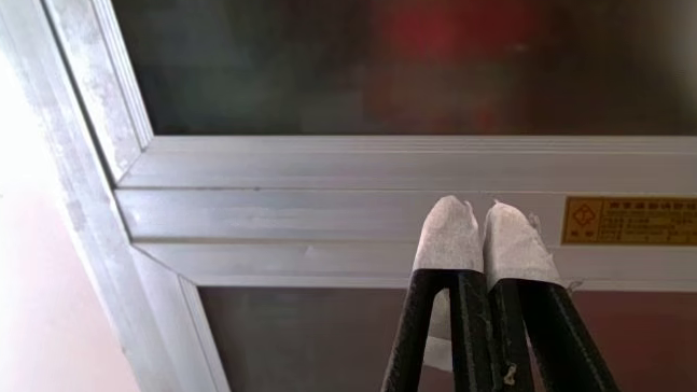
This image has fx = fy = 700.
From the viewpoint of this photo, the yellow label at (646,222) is 371 millimetres away.
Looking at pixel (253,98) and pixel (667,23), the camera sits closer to pixel (667,23).
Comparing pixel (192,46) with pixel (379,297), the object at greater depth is pixel (379,297).
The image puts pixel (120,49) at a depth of 373 millimetres.
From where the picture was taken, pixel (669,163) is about 356 millimetres away.
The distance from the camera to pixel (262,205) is 413 millimetres.
